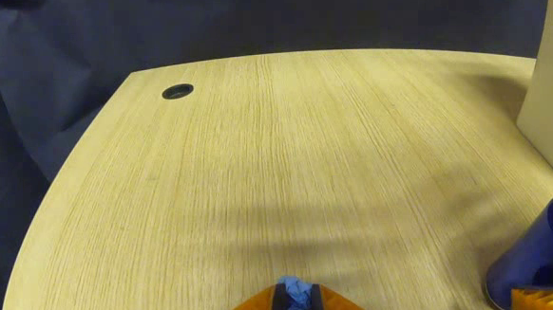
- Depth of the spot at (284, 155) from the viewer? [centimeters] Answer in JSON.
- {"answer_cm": 36.3}
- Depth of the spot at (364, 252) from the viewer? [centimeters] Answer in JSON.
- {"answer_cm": 25.4}
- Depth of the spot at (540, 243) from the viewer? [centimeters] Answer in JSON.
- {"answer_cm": 14.2}
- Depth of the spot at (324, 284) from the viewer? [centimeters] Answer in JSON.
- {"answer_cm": 23.4}
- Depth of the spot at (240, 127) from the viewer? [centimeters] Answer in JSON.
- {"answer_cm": 41.1}
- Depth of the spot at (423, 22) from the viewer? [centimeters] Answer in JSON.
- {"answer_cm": 51.4}
